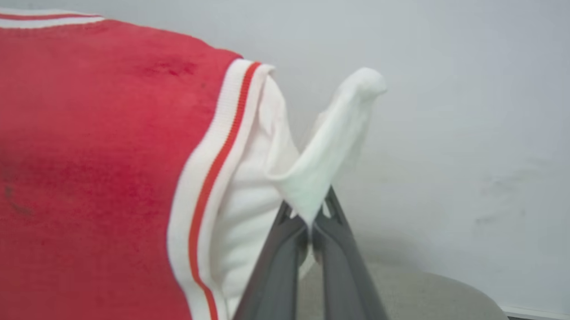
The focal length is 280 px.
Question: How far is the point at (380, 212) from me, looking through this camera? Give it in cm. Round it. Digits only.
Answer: 51

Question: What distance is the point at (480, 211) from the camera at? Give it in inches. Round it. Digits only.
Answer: 19

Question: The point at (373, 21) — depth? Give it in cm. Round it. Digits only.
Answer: 33

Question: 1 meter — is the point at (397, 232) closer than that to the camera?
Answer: Yes

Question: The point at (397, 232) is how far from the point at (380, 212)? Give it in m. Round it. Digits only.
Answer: 0.07

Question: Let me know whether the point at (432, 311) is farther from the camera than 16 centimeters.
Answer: Yes

